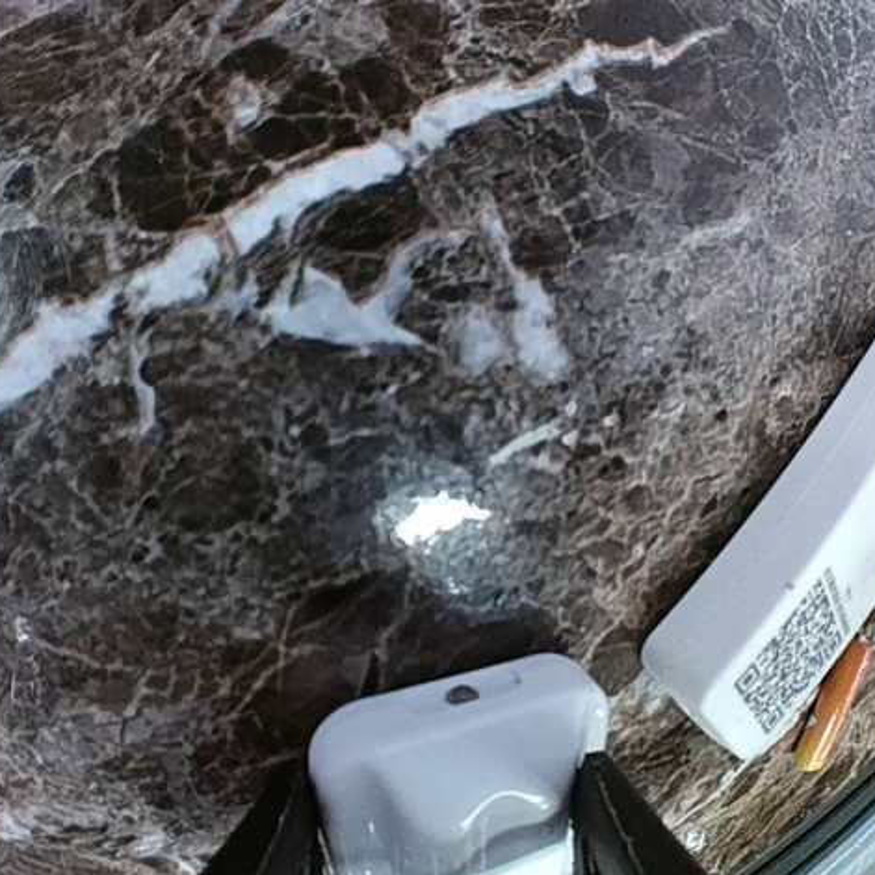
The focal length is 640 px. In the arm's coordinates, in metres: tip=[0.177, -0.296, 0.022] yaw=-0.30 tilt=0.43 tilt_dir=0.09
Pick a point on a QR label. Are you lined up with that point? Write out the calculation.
QR label: pixel (794, 660)
Spot straight below the gripper: (448, 786)
Offset right in the image ≈ 0.066 m
Offset up in the image ≈ 0.010 m
Image right, in the arm's axes = (cos(yaw), sin(yaw)) = (cos(-0.30), sin(-0.30)) = (0.955, -0.296)
Image up, in the arm's axes = (-sin(yaw), cos(yaw)) = (0.296, 0.955)
Move = offset right × image right + offset up × image up = 0.066 × (0.955, -0.296) + 0.010 × (0.296, 0.955) = (0.066, -0.010) m
Target = tip + move = (0.177, -0.296) + (0.066, -0.010) = (0.243, -0.306) m
Distance to move = √(0.066² + (-0.010)²) = 0.067 m
Lined up (within 0.02 m)? 0.067 ≥ 0.02, so no
